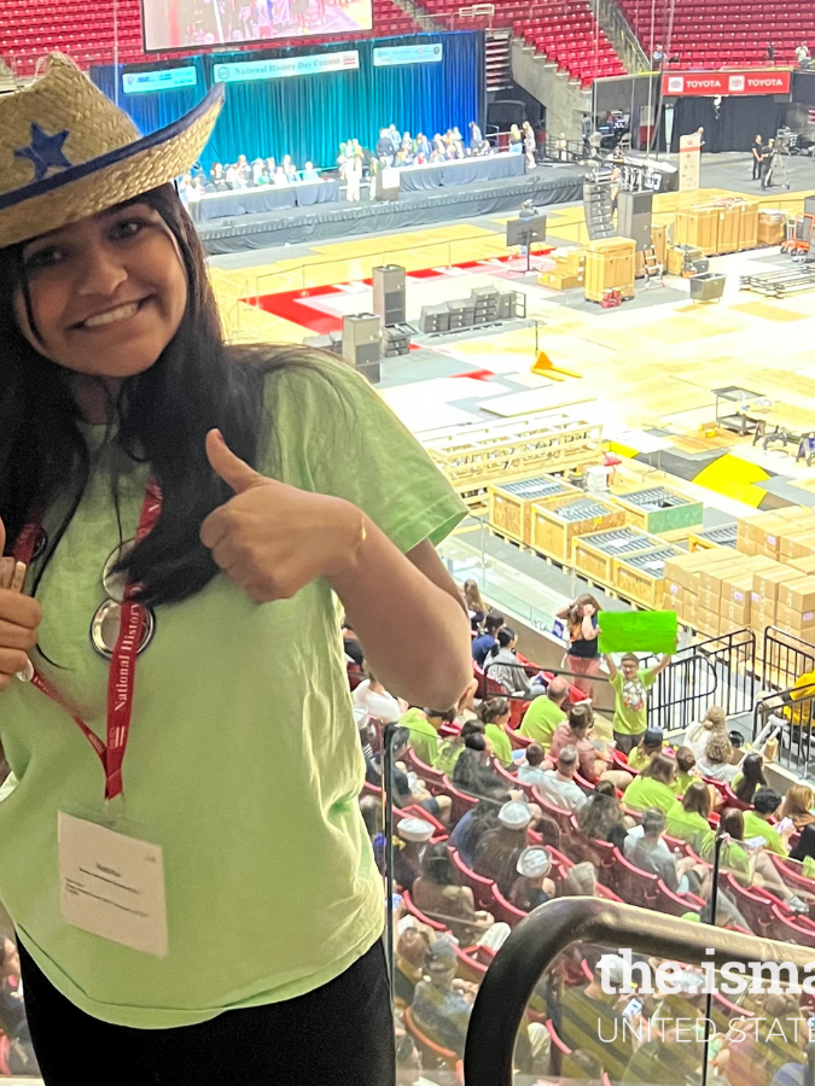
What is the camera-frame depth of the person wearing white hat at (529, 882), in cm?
251.8
